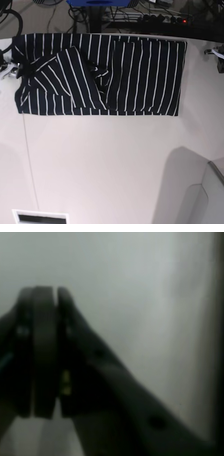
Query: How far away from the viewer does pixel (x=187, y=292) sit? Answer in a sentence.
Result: Pixel (x=187, y=292) appears at a camera distance of 18.0 centimeters.
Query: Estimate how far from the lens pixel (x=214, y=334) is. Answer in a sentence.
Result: The photo places pixel (x=214, y=334) at a depth of 18.4 centimeters.
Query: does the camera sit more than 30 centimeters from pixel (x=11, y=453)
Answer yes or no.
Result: No
